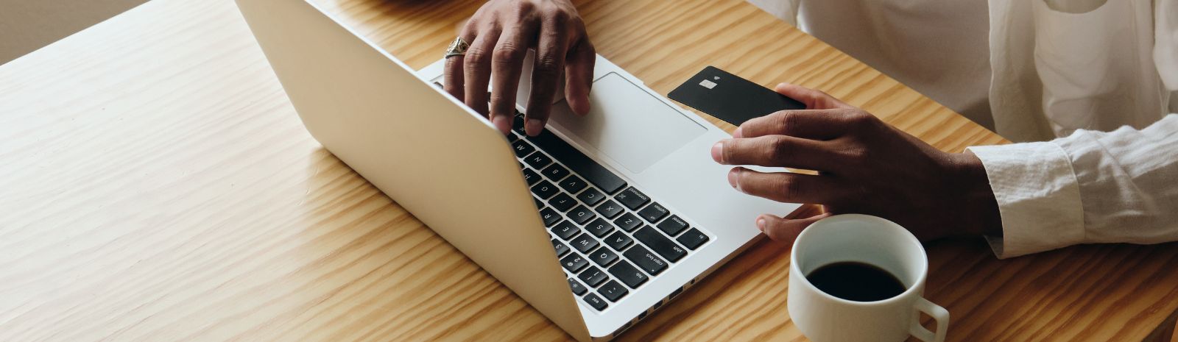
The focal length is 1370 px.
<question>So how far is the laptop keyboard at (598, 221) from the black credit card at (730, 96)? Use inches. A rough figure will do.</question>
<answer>6 in</answer>
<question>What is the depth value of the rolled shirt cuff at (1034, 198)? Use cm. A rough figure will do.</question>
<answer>73 cm</answer>
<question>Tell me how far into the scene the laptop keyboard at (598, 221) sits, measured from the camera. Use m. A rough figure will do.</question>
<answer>0.77 m</answer>
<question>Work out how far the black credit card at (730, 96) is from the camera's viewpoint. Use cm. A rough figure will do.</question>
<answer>87 cm</answer>
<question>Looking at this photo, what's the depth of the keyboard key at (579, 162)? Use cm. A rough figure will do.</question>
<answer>82 cm</answer>
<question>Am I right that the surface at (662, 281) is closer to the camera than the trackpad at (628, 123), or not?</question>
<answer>yes</answer>
